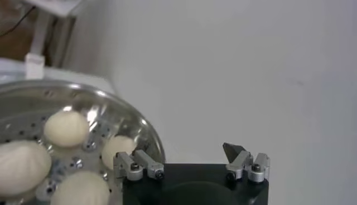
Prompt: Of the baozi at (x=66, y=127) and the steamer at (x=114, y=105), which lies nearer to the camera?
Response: the baozi

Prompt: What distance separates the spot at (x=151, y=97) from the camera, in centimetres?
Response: 68.8 cm

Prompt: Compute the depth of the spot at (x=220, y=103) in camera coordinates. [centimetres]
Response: 45.8 cm

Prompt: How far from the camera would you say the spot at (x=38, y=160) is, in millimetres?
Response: 289 mm

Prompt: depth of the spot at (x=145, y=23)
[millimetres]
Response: 756 mm

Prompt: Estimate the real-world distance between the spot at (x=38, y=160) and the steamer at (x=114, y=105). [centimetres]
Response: 17.6 cm

